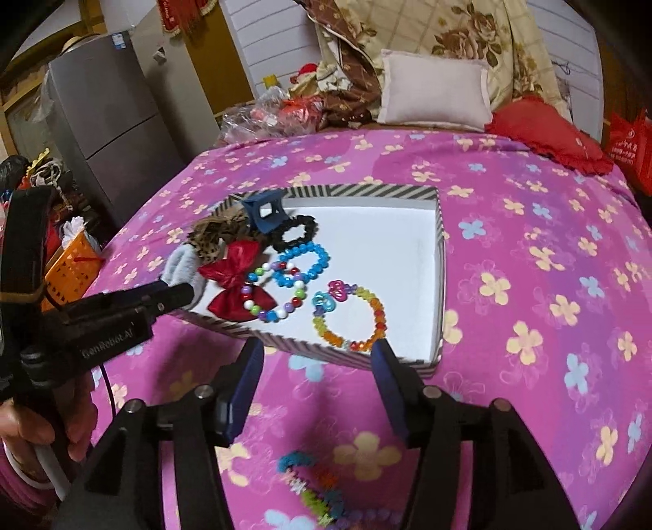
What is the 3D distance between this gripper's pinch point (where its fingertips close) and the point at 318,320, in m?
0.095

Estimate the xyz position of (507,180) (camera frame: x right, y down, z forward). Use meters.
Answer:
(0.330, -0.168, 0.307)

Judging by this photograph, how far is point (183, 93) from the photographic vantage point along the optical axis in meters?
1.133

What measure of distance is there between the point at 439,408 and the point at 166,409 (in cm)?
9.4

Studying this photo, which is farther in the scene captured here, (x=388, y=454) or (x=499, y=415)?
(x=388, y=454)

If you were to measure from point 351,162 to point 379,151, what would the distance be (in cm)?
8.7

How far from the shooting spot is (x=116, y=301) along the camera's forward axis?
6.19 inches

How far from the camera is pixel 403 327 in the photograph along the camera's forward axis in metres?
0.201

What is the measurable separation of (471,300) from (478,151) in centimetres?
38.4

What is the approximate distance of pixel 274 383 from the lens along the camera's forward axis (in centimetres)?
19.7

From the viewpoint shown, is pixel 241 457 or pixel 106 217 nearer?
pixel 241 457

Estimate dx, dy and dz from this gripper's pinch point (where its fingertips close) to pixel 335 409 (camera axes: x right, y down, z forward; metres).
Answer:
(0.015, 0.062, 0.041)

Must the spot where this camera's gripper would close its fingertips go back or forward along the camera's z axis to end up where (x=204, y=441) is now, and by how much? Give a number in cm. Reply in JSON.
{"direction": "back", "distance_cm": 7.4}

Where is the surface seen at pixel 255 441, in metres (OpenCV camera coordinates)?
(-0.047, 0.129, 0.164)

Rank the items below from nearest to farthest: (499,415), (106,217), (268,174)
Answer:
(499,415) < (268,174) < (106,217)

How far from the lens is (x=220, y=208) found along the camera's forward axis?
37.8 cm

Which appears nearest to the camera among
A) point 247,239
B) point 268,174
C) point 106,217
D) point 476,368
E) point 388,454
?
point 388,454

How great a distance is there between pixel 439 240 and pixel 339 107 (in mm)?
751

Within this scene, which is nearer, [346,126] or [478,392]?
[478,392]

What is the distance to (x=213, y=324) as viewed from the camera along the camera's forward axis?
0.751ft

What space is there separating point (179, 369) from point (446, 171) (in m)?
0.485

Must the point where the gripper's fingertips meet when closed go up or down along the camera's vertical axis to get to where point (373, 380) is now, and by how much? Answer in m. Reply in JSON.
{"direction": "down", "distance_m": 0.042}

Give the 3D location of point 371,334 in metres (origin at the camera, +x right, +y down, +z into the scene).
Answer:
(0.048, 0.047, 0.205)

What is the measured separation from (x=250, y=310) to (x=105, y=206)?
1.337 m

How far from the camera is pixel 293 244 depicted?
29.4 cm

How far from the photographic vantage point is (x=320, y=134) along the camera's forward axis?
65.5 cm

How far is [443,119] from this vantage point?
0.601 meters
